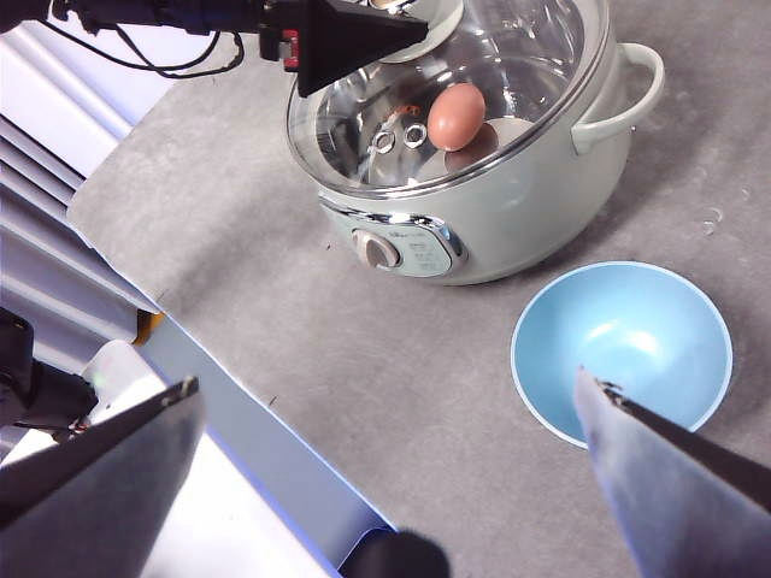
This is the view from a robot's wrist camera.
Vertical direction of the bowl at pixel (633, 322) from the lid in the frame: down
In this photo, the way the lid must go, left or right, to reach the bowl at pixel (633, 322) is right.
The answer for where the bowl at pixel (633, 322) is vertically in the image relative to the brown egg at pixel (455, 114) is down.
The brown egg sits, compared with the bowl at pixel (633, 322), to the left in the photo.
